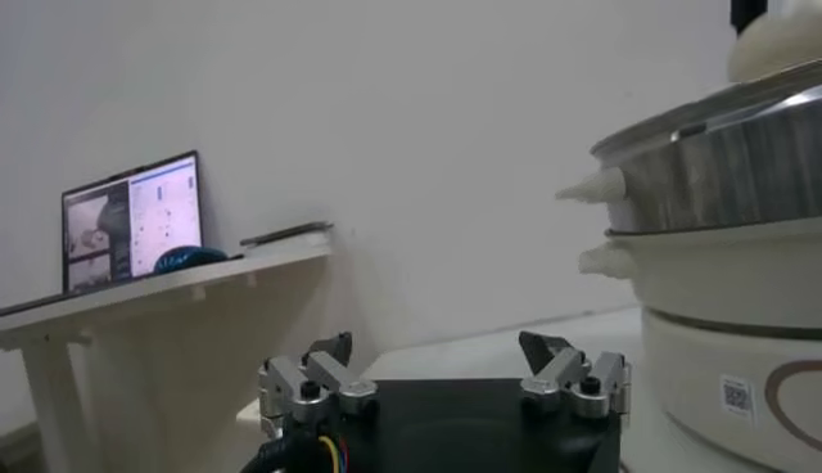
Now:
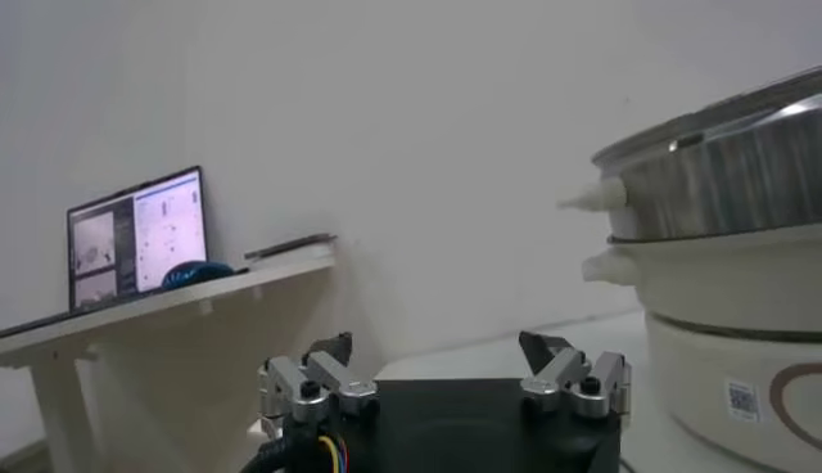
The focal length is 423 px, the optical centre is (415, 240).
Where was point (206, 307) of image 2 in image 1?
[198, 293]
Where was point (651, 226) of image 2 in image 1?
[650, 219]
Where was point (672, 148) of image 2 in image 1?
[673, 138]
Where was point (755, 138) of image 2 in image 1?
[759, 128]
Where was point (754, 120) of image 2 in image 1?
[758, 109]
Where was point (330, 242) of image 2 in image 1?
[326, 230]
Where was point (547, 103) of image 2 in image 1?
[549, 95]
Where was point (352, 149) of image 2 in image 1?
[351, 138]
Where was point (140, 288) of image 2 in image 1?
[134, 273]
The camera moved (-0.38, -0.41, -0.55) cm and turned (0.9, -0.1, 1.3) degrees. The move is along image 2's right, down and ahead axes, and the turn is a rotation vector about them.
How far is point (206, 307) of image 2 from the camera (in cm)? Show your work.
Same point in image 1: (198, 293)
Lens distortion: small
Corrected for the turn = (198, 293) rotated by (-0.9, 0.1, -1.3) degrees = (200, 305)
Parallax in x = 200 − 206 = -6 px, too small to triangulate
Estimated depth ≈ 50.4 cm
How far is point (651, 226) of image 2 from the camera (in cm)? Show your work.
Same point in image 1: (650, 219)
Lens distortion: small
Corrected for the turn = (650, 219) rotated by (-0.9, 0.1, -1.3) degrees = (650, 220)
Parallax in y = 220 − 226 = -6 px, too small to triangulate
Estimated depth ≈ 27.2 cm
